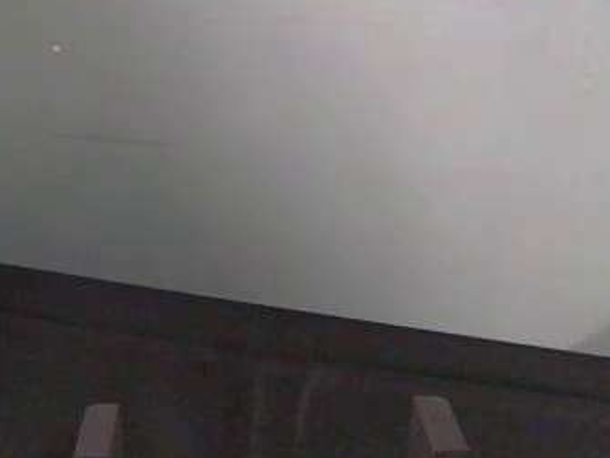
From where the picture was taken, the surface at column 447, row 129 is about 65.7 centimeters away.
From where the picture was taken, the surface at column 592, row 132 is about 64.5 centimeters away.
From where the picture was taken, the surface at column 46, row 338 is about 36.3 centimeters away.
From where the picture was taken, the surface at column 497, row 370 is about 37.5 centimeters away.
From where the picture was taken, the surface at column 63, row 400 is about 33.1 centimeters away.
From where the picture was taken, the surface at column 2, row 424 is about 31.6 centimeters away.
